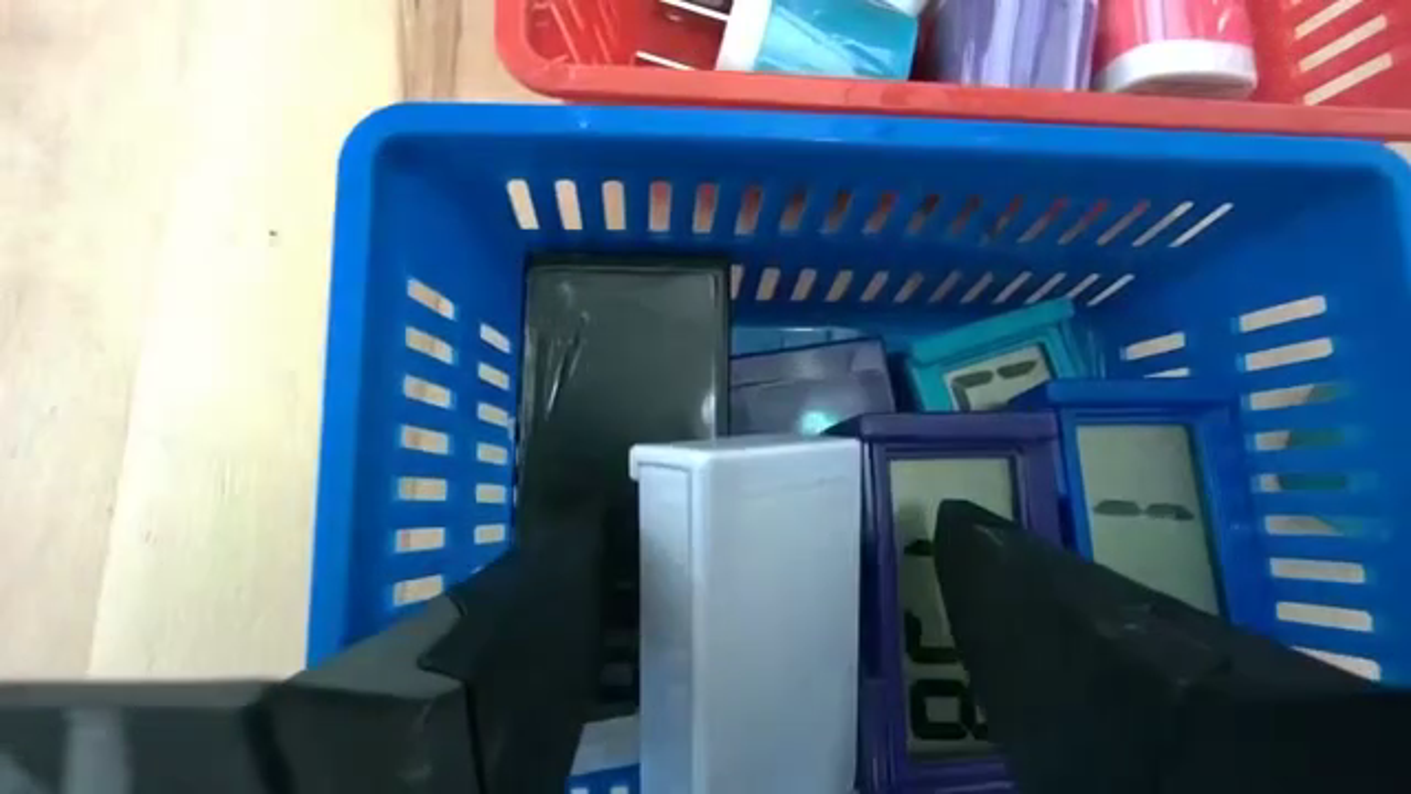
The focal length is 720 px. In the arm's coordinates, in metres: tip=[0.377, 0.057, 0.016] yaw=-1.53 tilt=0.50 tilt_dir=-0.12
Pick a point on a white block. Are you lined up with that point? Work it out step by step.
White block: pixel (766, 687)
Spot straight below the gripper: (777, 528)
Offset right in the image ≈ -0.005 m
Offset up in the image ≈ -0.020 m
Image right, in the arm's axes = (cos(yaw), sin(yaw)) = (cos(-1.53), sin(-1.53)) = (0.041, -0.999)
Image up, in the arm's axes = (-sin(yaw), cos(yaw)) = (0.999, 0.041)
Move = offset right × image right + offset up × image up = -0.005 × (0.041, -0.999) + (-0.020) × (0.999, 0.041) = (-0.020, 0.004) m
Target = tip + move = (0.377, 0.057) + (-0.020, 0.004) = (0.357, 0.061) m
Length of the move = √((-0.020)² + 0.004²) = 0.02040 m
Lined up (within 0.02 m)? 0.02040 ≥ 0.02, so no
